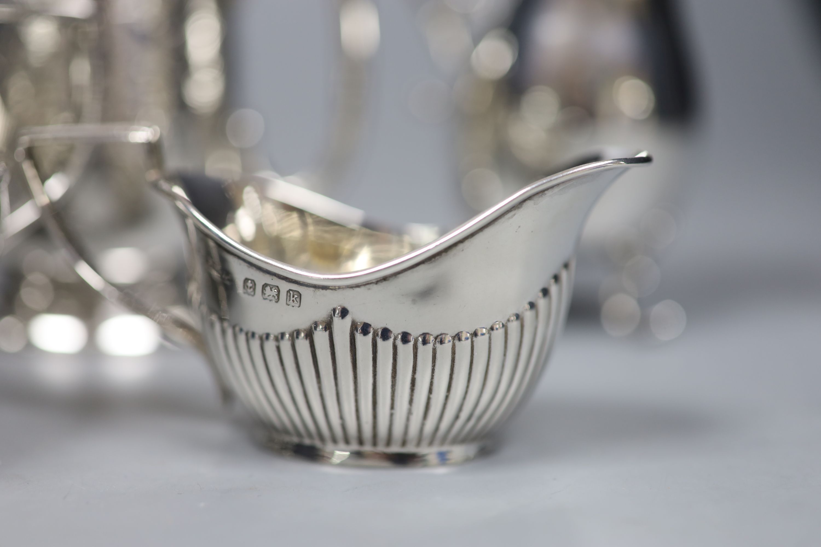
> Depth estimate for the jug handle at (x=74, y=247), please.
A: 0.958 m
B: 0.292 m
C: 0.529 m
B
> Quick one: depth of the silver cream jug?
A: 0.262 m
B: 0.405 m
A
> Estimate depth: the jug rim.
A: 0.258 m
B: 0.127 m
A
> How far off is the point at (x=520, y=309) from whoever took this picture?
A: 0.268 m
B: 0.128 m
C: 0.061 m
A
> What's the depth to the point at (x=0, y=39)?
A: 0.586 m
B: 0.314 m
B
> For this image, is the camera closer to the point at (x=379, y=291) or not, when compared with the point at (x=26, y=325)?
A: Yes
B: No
A
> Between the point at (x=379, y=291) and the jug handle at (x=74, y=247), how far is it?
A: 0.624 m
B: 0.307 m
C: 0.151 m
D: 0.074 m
D
